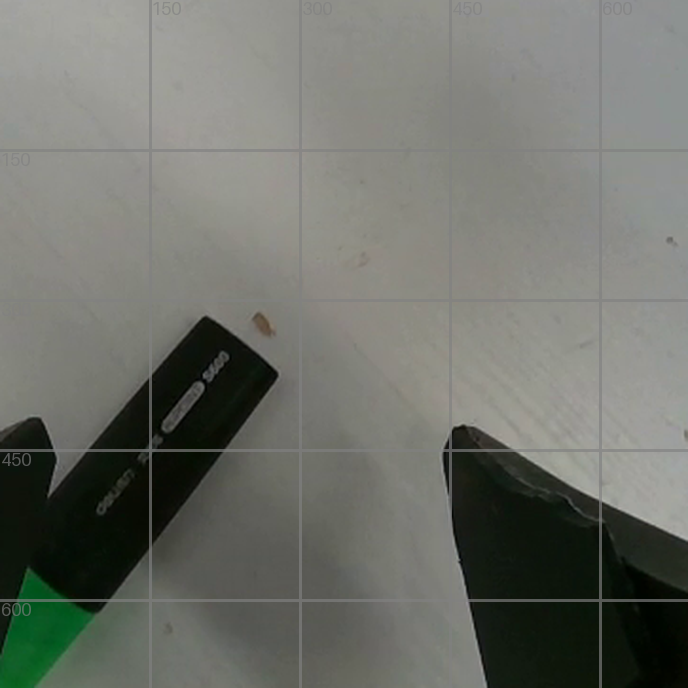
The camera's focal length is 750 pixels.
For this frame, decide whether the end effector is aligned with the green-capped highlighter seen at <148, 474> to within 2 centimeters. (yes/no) No.
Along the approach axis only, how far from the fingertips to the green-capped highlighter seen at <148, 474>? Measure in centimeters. 0.8
